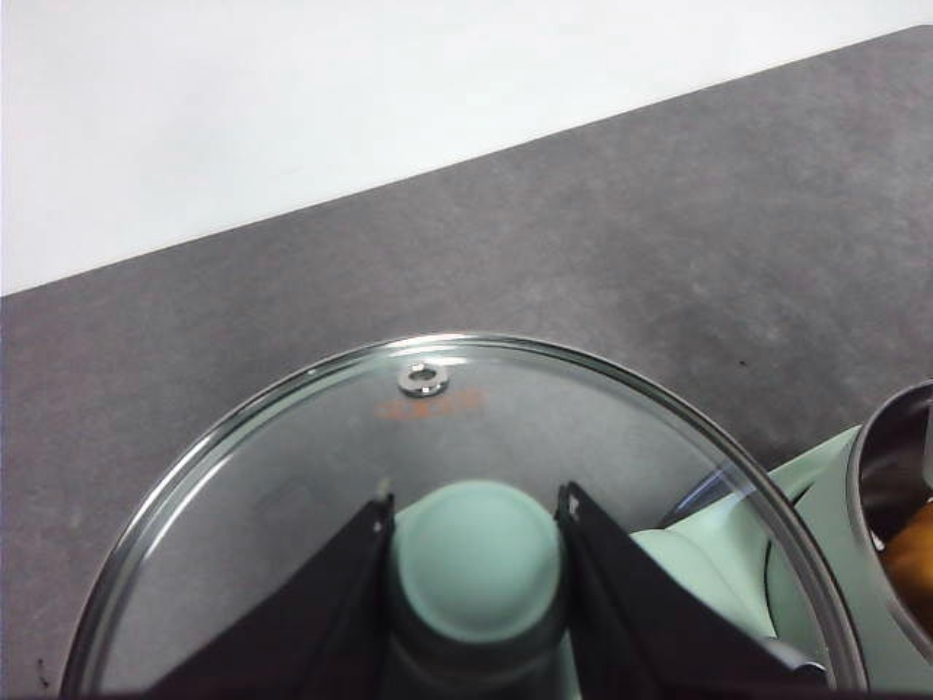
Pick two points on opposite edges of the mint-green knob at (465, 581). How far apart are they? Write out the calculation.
Actual size ~ 2.6 cm
Edge pixels: (389, 581), (563, 581)
Size in the image = 563 - 389 = 174 px
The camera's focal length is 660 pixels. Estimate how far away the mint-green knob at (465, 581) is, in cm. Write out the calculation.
Depth = focal length * actual size / size in the image = 660 * 2.6 / 174 = 9.9 cm
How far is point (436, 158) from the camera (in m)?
0.586
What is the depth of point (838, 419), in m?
0.447
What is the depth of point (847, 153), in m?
0.630
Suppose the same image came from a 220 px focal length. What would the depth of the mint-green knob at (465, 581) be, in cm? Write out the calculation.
Depth = focal length * actual size / size in the image = 220 * 2.6 / 174 = 3.3 cm
